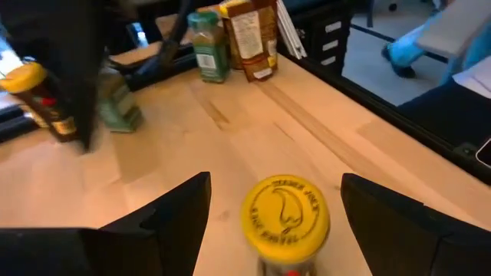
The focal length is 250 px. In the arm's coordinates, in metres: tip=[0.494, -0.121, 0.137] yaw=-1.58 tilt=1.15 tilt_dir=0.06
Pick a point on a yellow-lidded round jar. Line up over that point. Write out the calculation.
Yellow-lidded round jar: at (285, 218)
Going straight down, the gripper lands at: (275, 218)
Offset right in the image ~ 0.006 m
Offset up in the image ~ -0.001 m
Image right, in the arm's axes = (cos(yaw), sin(yaw)) = (cos(-1.58), sin(-1.58)) = (-0.009, -1.000)
Image up, in the arm's axes = (-sin(yaw), cos(yaw)) = (1.000, -0.009)
Move = offset right * image right + offset up * image up = 0.006 * (-0.009, -1.000) + (-0.001) * (1.000, -0.009) = (-0.001, -0.006) m
New position = tip + move = (0.494, -0.121) + (-0.001, -0.006) = (0.493, -0.127) m
Length of the move = sqrt((-0.001)**2 + (-0.006)**2) = 0.006 m
Lined up already (within 0.02 m)? 0.006 < 0.02, so yes
